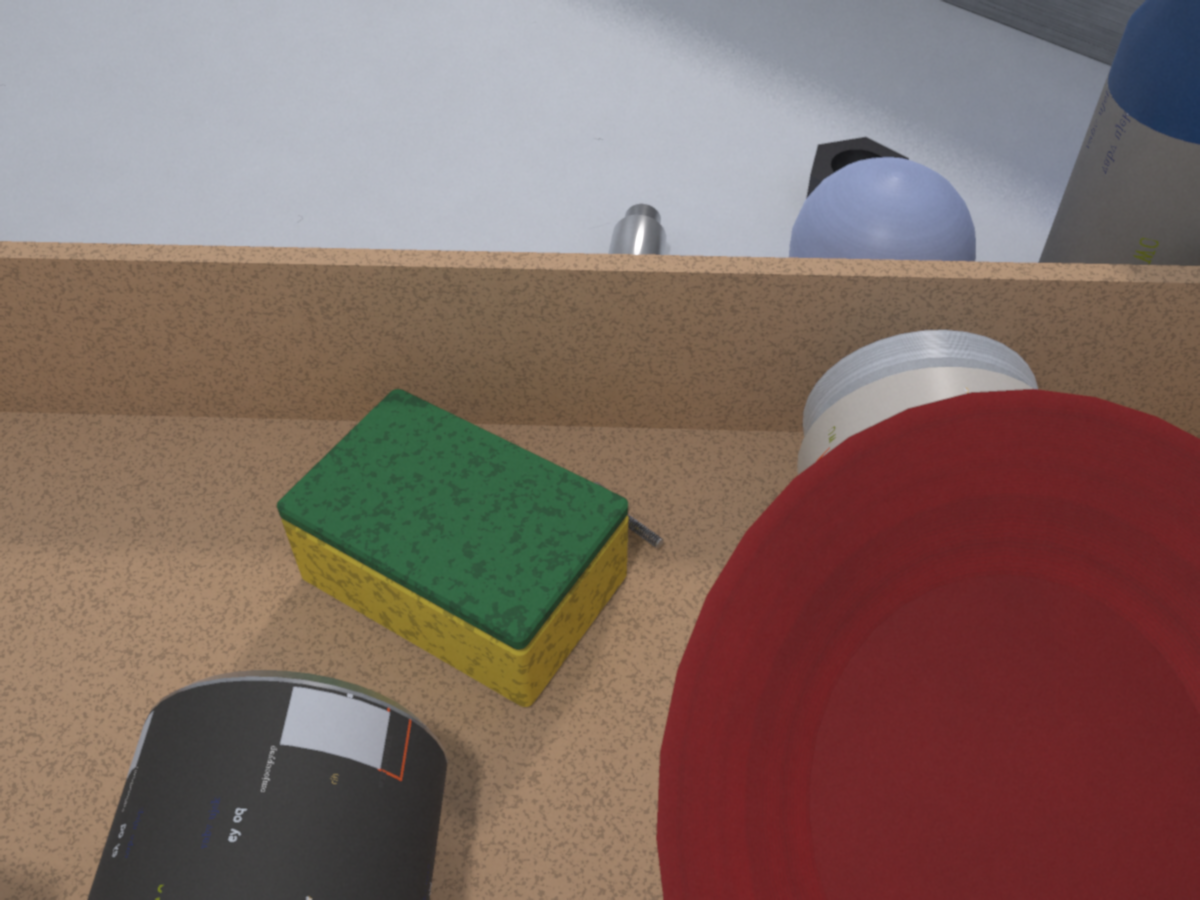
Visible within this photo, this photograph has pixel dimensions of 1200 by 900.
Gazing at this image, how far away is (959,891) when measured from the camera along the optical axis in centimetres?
24.4

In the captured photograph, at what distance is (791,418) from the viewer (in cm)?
39.6

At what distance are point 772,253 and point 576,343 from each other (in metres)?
0.13

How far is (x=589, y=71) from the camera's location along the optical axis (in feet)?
1.84

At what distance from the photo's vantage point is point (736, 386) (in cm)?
38.5

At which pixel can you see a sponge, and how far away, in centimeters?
[459, 542], 32.3 centimeters

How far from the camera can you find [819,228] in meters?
0.40

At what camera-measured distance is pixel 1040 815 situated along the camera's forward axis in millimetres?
252

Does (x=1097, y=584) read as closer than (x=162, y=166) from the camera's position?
Yes

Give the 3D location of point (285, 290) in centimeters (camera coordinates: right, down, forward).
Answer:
(-9.9, -5.0, 36.0)

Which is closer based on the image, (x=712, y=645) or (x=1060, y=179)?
(x=712, y=645)

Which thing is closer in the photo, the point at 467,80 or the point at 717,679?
the point at 717,679

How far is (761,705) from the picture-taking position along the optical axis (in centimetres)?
23.5

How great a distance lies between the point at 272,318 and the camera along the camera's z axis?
0.37 meters

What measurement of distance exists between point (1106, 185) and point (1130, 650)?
0.17m

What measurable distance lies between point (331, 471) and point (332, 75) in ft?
0.97

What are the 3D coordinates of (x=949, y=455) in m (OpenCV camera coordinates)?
(0.077, 0.001, 0.250)

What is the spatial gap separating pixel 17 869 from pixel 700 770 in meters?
0.20
